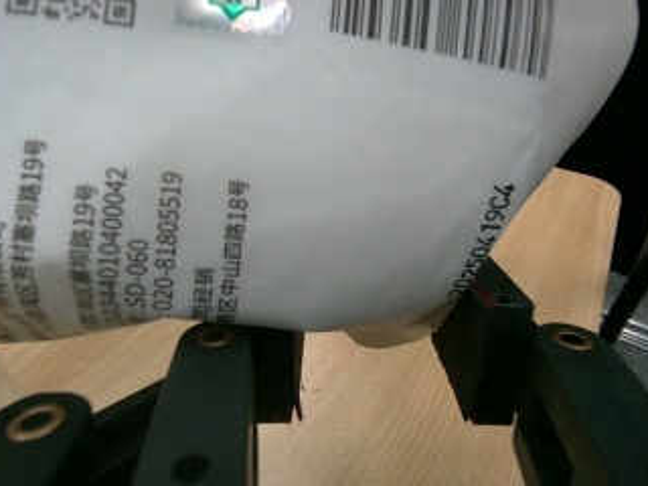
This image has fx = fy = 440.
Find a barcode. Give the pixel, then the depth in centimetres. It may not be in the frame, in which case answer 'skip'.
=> (x=442, y=35), 5.7 cm
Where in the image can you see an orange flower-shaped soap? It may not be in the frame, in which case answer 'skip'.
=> skip
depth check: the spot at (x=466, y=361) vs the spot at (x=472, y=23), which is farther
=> spot at (x=466, y=361)
